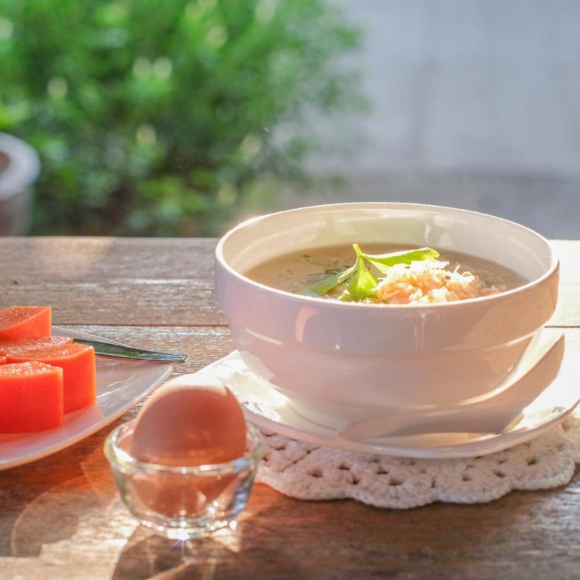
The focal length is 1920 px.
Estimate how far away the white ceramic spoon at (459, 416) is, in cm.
77.0
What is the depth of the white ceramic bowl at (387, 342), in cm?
76.0
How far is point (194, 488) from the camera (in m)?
0.72
